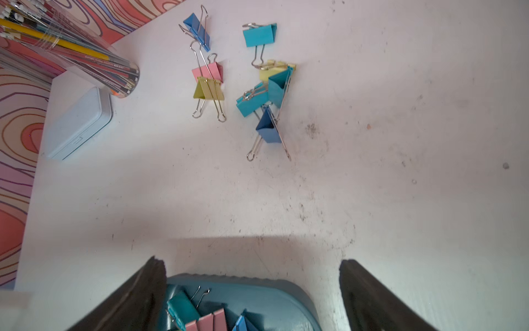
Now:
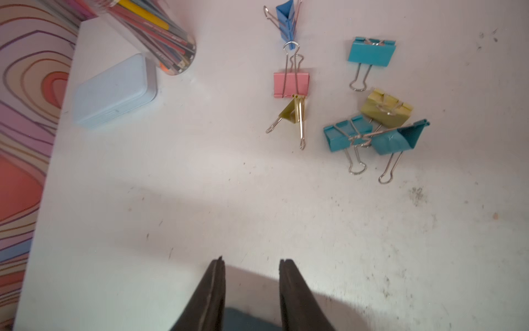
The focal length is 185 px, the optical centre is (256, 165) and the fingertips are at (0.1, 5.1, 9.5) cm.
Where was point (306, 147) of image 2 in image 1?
[227, 119]
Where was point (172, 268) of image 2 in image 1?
[135, 256]
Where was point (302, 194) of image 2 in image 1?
[229, 158]
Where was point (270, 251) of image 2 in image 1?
[210, 214]
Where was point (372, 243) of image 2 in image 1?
[285, 179]
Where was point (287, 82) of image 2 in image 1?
[203, 74]
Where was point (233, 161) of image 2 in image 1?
[174, 150]
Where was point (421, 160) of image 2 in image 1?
[310, 102]
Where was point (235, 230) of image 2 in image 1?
[181, 206]
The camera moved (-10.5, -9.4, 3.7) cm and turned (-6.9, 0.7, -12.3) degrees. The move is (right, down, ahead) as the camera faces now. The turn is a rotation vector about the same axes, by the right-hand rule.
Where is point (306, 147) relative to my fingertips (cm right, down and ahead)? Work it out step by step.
Same point in image 1: (227, 119)
Lens distortion: small
Corrected for the turn = (227, 119) rotated by (6.9, -0.7, 12.3) degrees = (237, 89)
Shift in x = 237 - 306 = -69 px
Pixels from centre = 237 - 256 = -19 px
Depth = (focal length * move right - pixels from centre * move ahead) / shift = (185 * (-10.5) - (-19) * 3.7) / (-69) = (-1942.5 - (-70.3)) / (-69) = -1872.2 / (-69) = 27.1 cm
Right of the camera: about 7.4 cm
Down from the camera: about -2.5 cm
From the fingertips = (right, down, depth) - fingertips = (7.4, -2.5, 27.1) - (0.1, 5.1, 9.5) = (7.3, -7.6, 17.6) cm
Between the fingers? no
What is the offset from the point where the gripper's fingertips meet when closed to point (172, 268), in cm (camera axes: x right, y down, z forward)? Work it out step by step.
Same point in image 1: (135, 256)
Lens distortion: small
Corrected for the turn = (135, 256) rotated by (6.9, -0.7, 12.3) degrees = (123, 204)
Shift in y = 204 - 268 = -64 px
Pixels from centre = 204 - 165 = 39 px
Depth = (focal length * move down - pixels from centre * move ahead) / shift = (185 * (-9.4) - 39 * 3.7) / (-64) = (-1739 - 144.3) / (-64) = -1883.3 / (-64) = 29.4 cm
Right of the camera: about -13.2 cm
Down from the camera: about 15.2 cm
From the fingertips = (right, down, depth) - fingertips = (-13.2, 15.2, 29.4) - (0.1, 5.1, 9.5) = (-13.3, 10.1, 19.9) cm
Between the fingers? no
